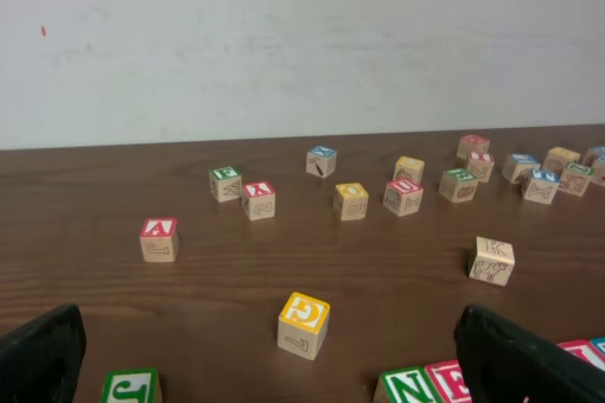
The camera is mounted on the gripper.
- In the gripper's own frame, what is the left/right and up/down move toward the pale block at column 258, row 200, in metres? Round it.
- Left by 0.01 m, down by 0.12 m.
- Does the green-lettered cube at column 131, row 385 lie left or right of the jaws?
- Left.
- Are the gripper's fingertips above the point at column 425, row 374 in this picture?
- Yes.
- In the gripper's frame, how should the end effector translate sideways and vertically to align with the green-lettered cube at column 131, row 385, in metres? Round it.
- Left by 0.08 m, down by 0.13 m.
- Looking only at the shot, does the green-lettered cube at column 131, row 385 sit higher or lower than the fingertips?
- Lower.
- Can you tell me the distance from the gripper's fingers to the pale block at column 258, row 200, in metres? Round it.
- ~0.32 m.
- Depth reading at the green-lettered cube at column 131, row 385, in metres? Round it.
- ~0.23 m.
